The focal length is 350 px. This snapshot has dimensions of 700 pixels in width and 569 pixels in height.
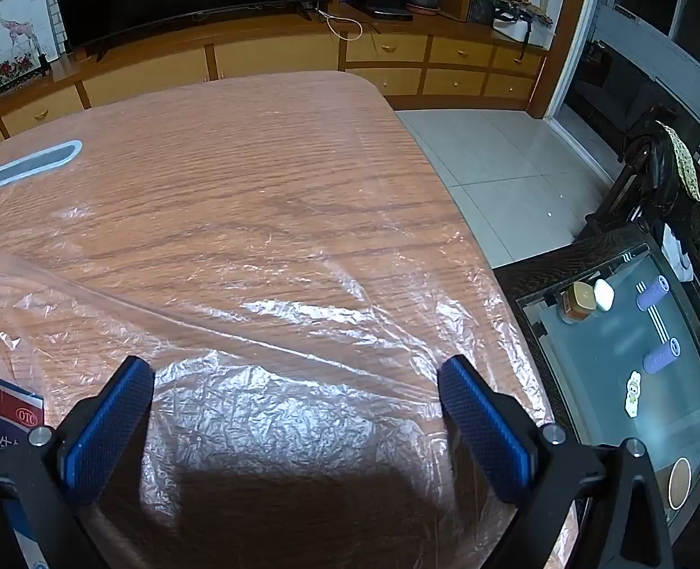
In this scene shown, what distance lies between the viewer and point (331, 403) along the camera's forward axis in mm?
110

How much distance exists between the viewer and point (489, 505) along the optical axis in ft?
0.314

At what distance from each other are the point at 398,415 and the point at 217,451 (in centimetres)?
6.0

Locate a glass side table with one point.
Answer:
(644,373)

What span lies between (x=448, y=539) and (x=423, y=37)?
70.78 inches

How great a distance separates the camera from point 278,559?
80 millimetres

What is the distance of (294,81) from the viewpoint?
224 millimetres

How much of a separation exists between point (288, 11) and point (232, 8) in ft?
0.905

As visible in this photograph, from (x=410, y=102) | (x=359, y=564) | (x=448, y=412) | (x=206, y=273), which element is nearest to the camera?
(x=359, y=564)

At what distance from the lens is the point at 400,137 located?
195 mm

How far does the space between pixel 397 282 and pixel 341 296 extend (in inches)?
0.93

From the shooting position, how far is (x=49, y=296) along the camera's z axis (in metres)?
0.112

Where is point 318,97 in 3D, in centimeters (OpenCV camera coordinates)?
(-1.8, -12.7, 21.3)

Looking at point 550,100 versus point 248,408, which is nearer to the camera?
point 248,408

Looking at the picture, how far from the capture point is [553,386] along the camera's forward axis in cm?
40.2

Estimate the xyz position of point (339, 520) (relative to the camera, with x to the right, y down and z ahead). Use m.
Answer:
(0.000, 0.073, 0.090)

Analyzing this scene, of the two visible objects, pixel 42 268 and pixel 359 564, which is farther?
pixel 42 268

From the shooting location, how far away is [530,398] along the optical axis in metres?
0.118
